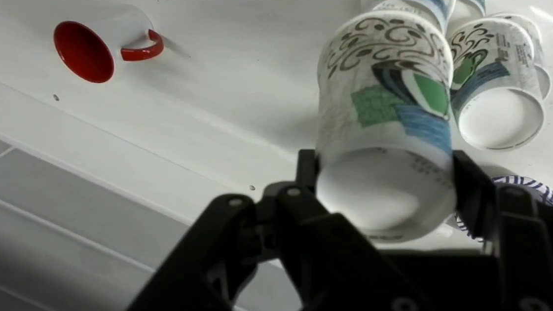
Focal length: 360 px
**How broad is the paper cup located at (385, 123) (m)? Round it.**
My estimate is 0.06 m.

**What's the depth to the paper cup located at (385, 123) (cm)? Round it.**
It's 15 cm away.

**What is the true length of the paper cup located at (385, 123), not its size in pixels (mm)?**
around 122 mm

